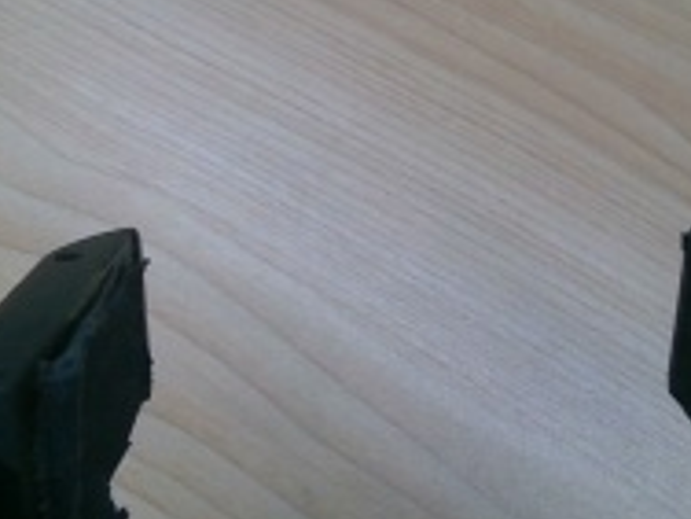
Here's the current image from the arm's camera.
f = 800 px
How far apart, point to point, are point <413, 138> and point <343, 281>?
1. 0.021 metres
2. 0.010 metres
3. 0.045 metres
3. 0.045 metres
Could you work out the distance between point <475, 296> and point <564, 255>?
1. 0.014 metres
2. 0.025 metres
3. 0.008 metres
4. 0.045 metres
2. 0.025 metres
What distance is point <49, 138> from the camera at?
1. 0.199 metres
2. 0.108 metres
1. 0.199 metres
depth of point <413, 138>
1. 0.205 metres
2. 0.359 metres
1. 0.205 metres
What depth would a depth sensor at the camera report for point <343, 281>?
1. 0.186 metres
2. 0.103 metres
1. 0.186 metres
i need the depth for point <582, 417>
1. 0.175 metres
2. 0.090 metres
1. 0.175 metres
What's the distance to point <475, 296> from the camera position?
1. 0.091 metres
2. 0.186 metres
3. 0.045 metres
2. 0.186 metres
